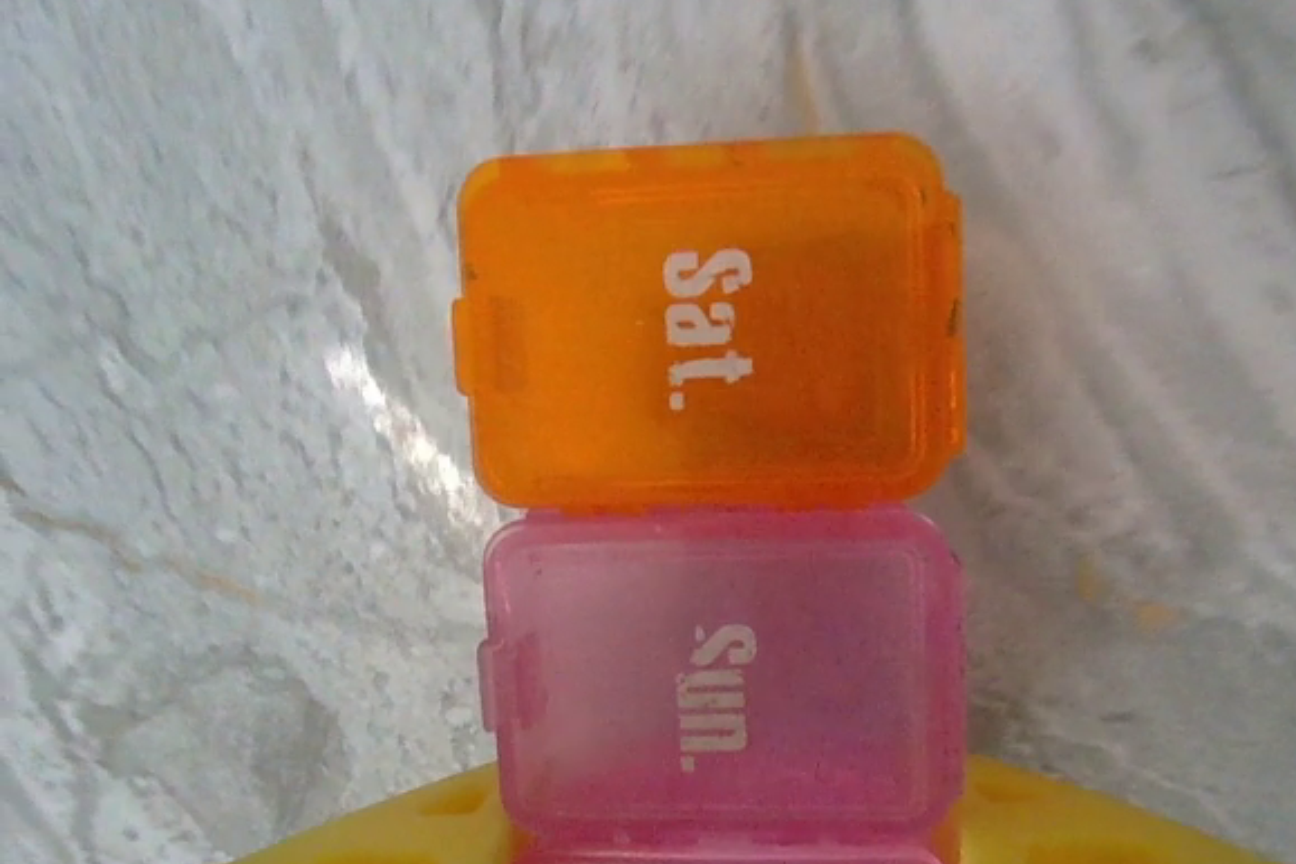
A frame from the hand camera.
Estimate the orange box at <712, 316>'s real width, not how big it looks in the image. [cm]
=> 2.8 cm
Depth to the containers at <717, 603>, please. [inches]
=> 2.8 in
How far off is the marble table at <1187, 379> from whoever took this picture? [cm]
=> 9.0 cm
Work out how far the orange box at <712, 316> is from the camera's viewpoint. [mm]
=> 68 mm
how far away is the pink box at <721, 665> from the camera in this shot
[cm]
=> 7.2 cm
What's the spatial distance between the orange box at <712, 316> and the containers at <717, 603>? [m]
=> 0.023 m
